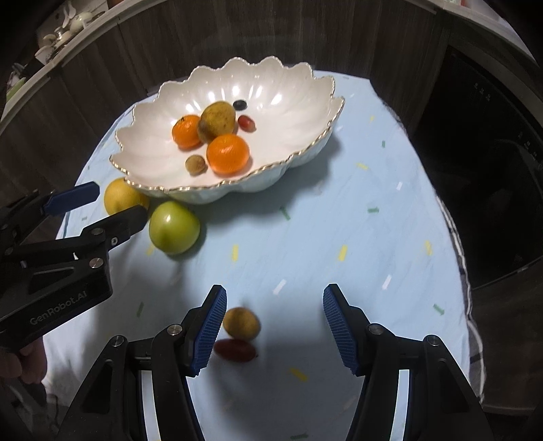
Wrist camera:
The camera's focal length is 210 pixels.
Prompt: The spot at pixel (287,315) and the spot at pixel (191,86): which of them is farther from the lens?
Response: spot at pixel (191,86)

Prompt: the depth at the spot at pixel (187,283), in cm?
Response: 17.5

Prompt: The spot at pixel (223,96) and the spot at pixel (176,338): which one is nearer to the camera?
Response: spot at pixel (176,338)

Prompt: How far off is the spot at pixel (397,213) from whoever took this picture, in cm?
Response: 19.1

Prompt: At what distance from the camera does the spot at pixel (417,310) appear, in cm?
Response: 14.9

Prompt: What's the 3D distance the spot at pixel (287,315) to the spot at pixel (397,213), in cm?
Response: 14.9

